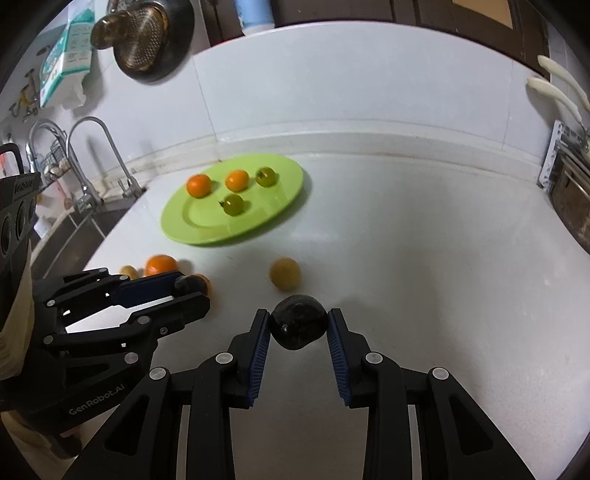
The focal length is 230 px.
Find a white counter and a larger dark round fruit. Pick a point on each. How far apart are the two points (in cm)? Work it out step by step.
White counter: at (424, 240), depth ≈ 21.4 cm
Larger dark round fruit: at (299, 327), depth ≈ 10.7 cm
Difference in the image plane ≈ 14.2 cm
Depth difference = 21.4 - 10.7 = 10.7 cm
Straight-line distance = √(difference in the image plane² + depth difference²) = √(14.2² + 10.7²) = 17.8 cm
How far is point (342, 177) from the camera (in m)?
0.315
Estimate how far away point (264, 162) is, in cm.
34.9
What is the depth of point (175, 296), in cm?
13.2
